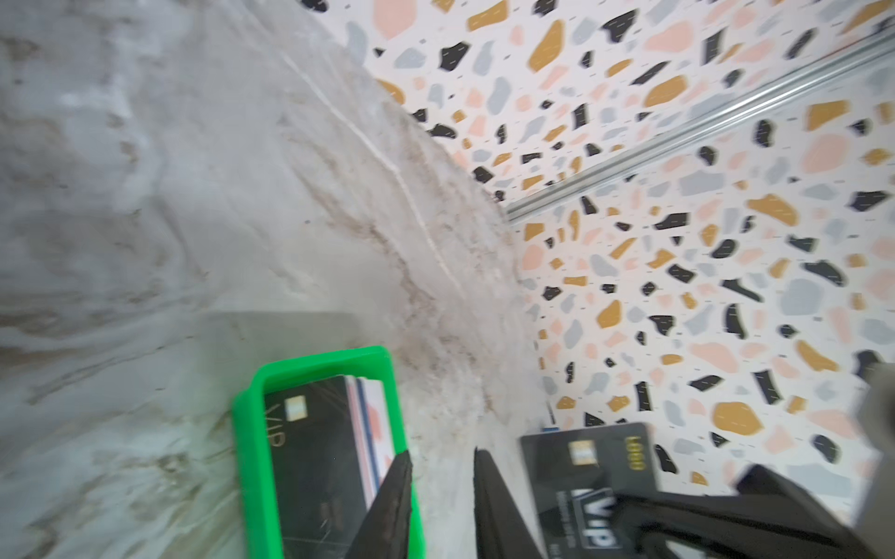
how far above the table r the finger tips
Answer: ~5.1 in.
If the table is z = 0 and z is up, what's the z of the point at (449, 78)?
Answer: ~2.3 in.
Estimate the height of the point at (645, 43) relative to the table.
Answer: ~11.7 in.
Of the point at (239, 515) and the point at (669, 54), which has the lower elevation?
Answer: The point at (239, 515).
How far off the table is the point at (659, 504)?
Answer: ~7.0 in.
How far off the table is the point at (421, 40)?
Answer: ~2.3 in.
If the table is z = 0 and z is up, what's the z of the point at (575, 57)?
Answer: ~8.3 in.
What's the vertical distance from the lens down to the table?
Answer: ~7.4 in.
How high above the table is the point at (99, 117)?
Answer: ~0.0 in.
